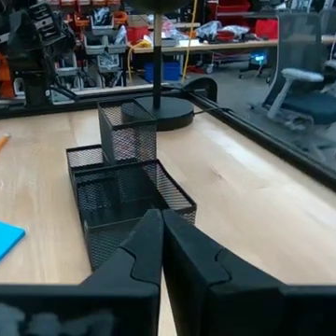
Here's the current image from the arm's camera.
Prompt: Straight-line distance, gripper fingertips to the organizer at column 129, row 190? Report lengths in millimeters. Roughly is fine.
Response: 260 millimetres.

